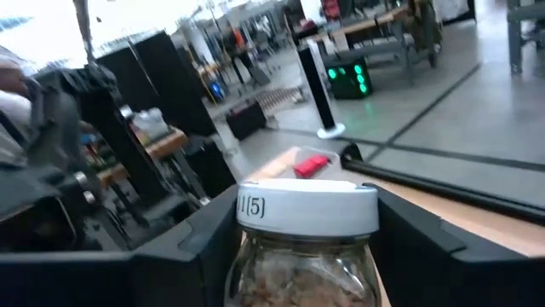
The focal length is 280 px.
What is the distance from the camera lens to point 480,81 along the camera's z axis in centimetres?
285.7

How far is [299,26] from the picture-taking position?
4.551 metres

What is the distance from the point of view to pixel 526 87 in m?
2.426

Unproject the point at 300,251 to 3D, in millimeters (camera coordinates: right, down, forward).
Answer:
(8, 29, 79)

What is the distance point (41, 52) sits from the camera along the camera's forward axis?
13.565 feet

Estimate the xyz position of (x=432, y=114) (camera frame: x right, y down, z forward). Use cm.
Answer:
(156.9, -35.6, 268.4)

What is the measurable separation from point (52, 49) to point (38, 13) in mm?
520

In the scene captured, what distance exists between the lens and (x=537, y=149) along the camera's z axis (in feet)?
5.779

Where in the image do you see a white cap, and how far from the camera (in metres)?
(307, 207), 0.079 metres

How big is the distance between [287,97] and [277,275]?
17.652ft

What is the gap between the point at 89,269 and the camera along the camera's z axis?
0.113 ft

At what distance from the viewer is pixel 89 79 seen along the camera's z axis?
401mm

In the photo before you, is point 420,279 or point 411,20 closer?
point 420,279

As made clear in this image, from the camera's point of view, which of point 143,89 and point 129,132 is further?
point 143,89

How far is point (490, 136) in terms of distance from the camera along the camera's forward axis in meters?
2.051

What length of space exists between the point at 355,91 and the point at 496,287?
13.595 feet

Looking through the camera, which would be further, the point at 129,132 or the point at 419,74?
the point at 419,74

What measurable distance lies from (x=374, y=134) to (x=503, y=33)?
274.7cm
